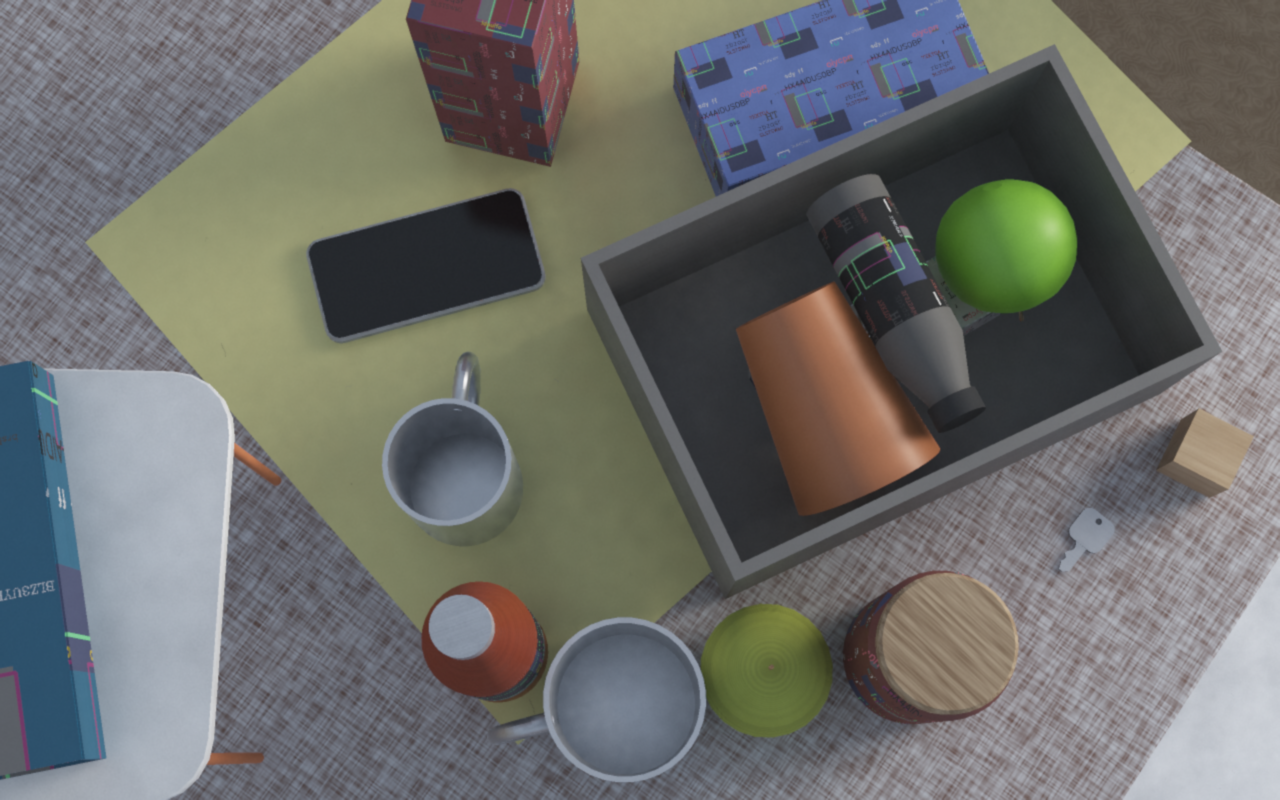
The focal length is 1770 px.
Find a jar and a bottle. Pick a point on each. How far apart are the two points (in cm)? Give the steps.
Jar: pixel (931, 649), depth ~ 92.7 cm
Bottle: pixel (897, 297), depth ~ 98.7 cm
Gap across the image ~ 18.8 cm
Depth gap = 98.7 - 92.7 = 6.0 cm
Straight-line distance = sqrt(gap across the image**2 + depth gap**2) = sqrt(18.8**2 + 6.0**2) = 19.7 cm
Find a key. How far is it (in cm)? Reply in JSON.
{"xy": [1086, 536], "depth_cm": 108.1}
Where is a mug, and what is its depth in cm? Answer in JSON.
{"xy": [618, 701], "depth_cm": 106.1}
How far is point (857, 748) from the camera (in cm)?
106.0
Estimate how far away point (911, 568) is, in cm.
108.1
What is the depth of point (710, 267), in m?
1.114
